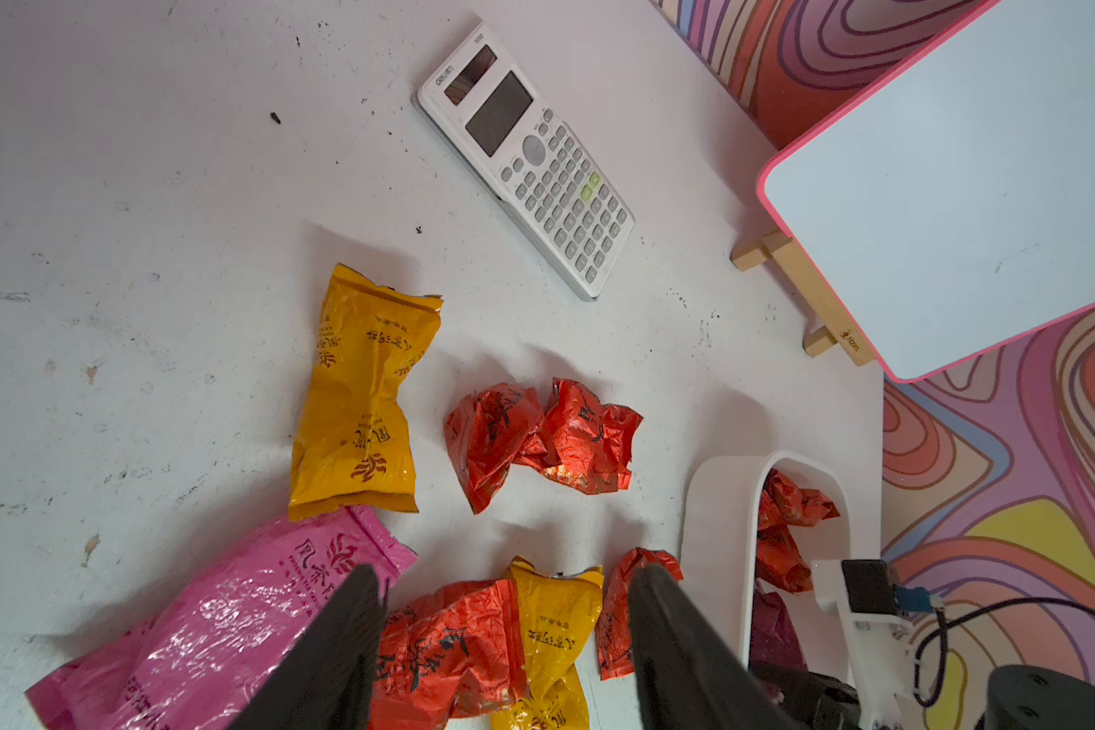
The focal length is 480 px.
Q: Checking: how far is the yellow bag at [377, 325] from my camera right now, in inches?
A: I'd estimate 8.2 in.
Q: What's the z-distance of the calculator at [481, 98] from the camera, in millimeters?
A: It's roughly 293 mm from the lens.
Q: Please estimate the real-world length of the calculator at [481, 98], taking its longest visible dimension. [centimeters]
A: 16.6 cm end to end.
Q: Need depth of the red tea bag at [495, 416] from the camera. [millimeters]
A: It's 257 mm away.
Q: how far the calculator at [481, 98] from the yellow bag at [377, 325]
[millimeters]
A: About 161 mm.
